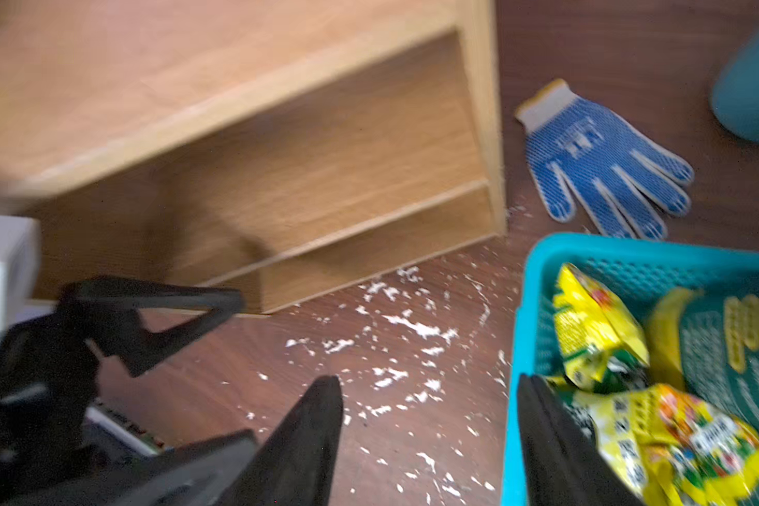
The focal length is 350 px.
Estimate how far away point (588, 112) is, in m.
0.43
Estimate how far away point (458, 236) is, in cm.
40.4
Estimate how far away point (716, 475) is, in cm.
21.5
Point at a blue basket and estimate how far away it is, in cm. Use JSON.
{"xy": [641, 268], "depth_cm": 29.0}
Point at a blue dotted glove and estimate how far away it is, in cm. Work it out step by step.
Position in the image: (589, 154)
Edge pixels: (561, 221), (628, 123)
Apparent size = sqrt((628 - 561)^2 + (221 - 123)^2) = 119 px
Physical size ≈ 13.8 cm
Depth = focal length * physical size / apparent size = 350 * 13.8 / 119 = 40.6 cm
